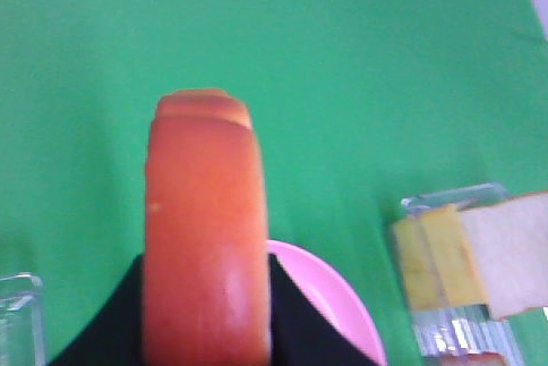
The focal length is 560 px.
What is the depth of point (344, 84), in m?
0.579
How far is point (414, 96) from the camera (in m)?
0.617
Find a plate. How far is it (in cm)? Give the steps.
Position in the image: (320, 283)
Endpoints: (284, 243), (385, 356)
Apparent size = sqrt((385 - 284)^2 + (356 - 243)^2) = 152 px
True size: about 12.0 cm
Distance = focal length * true size / apparent size = 560 * 12.0 / 152 = 44.2 cm
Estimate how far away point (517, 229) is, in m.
0.522
